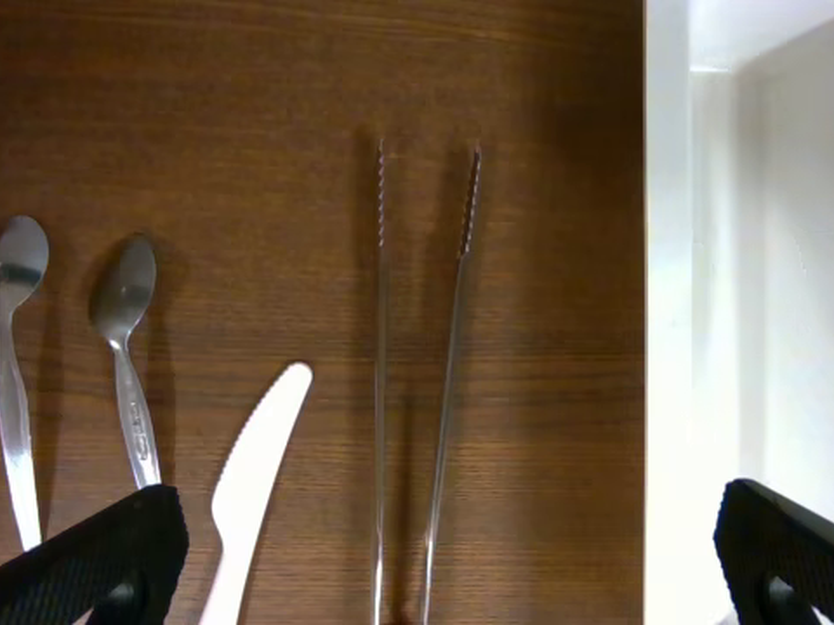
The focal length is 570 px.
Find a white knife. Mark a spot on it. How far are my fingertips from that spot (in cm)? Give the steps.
Where the fingertips would meet: pixel (449, 513), depth ≈ 9.5 cm
White knife: pixel (247, 480), depth ≈ 23.7 cm
Forward = object depth − fingertip depth = 23.7 − 9.5 = 14.2 cm
Right of the fingertips ≈ -8.6 cm
Down from the fingertips ≈ 3.6 cm
Straight-line distance = √(forward² + right² + down²) = √(14.2² + (-8.6)² + 3.6²) = 17.0 cm
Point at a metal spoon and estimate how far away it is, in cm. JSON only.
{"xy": [11, 266], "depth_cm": 23.0}
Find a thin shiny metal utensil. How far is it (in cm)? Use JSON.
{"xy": [475, 179], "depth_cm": 24.8}
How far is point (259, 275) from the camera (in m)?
0.240
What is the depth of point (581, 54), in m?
0.254
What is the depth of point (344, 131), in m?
0.244
